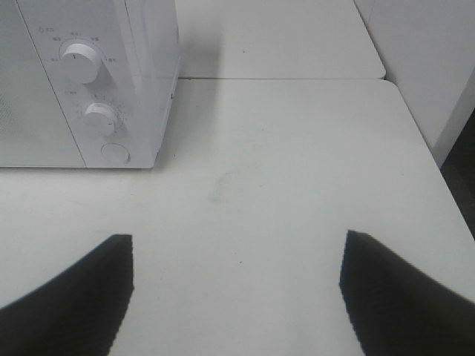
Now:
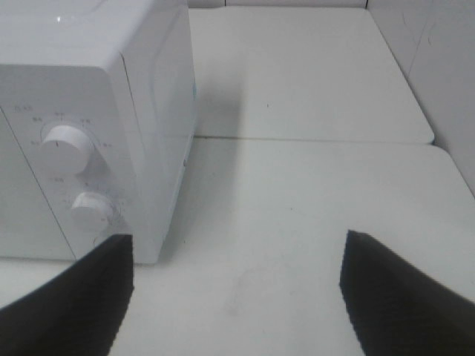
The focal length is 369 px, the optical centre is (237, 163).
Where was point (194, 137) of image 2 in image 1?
[179, 77]
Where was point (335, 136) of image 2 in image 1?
[301, 75]
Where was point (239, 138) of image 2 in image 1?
[218, 78]
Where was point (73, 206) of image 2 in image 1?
[85, 113]
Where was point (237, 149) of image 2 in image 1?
[217, 86]
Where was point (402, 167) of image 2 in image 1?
[356, 97]
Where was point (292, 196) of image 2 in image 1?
[263, 121]
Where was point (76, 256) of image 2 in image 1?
[87, 164]
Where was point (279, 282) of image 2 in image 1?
[251, 181]
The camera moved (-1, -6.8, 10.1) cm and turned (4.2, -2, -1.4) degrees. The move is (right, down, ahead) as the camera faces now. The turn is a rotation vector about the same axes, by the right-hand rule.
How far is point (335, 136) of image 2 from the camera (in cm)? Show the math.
Same point in image 1: (301, 75)
Lens distortion: small
Without the rotation = (301, 75) rotated by (-4.2, 2, 1.4) degrees = (315, 104)
Parallax in y = 104 - 136 = -32 px
Pixels from centre = 104 - 163 = -59 px
Depth = (focal length × move down - pixels from centre × move ahead) / parallax = (369 × (-6.8) - (-59) × 10.1) / (-32) = (-2509.2 - (-595.9)) / (-32) = -1913.3 / (-32) = 59.8 cm
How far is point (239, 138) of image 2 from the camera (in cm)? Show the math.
Same point in image 1: (218, 78)
Lens distortion: small
Without the rotation = (218, 78) rotated by (-4.2, 2, 1.4) degrees = (233, 106)
Parallax in y = 106 - 138 = -32 px
Pixels from centre = 106 - 163 = -57 px
Depth = (focal length × move down - pixels from centre × move ahead) / parallax = (369 × (-6.8) - (-57) × 10.1) / (-32) = (-2509.2 - (-575.7)) / (-32) = -1933.5 / (-32) = 60.4 cm
